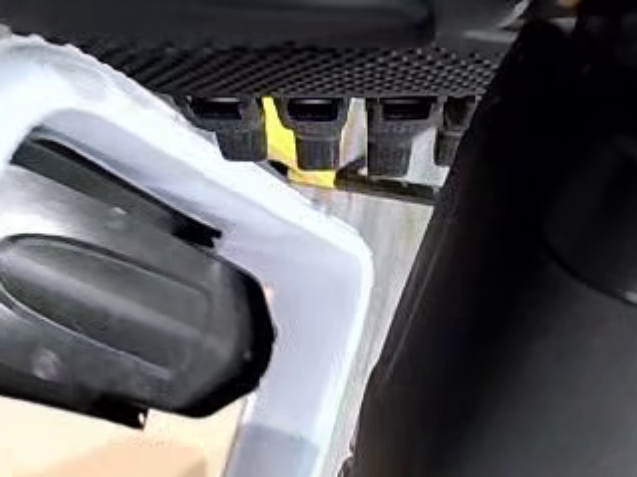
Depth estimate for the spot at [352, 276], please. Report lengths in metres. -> ~0.593 m
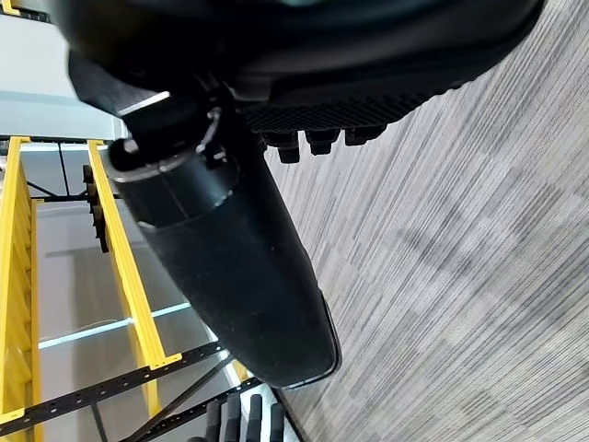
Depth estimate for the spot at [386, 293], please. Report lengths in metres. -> ~0.813 m
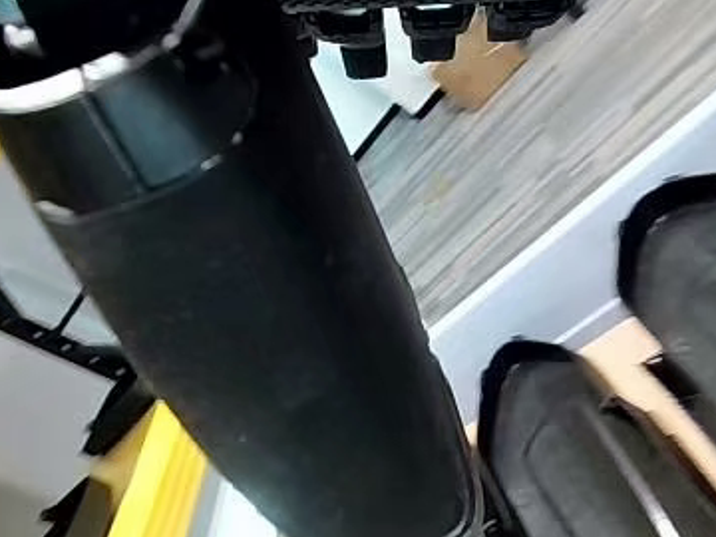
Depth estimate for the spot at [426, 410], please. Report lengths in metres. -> ~0.093 m
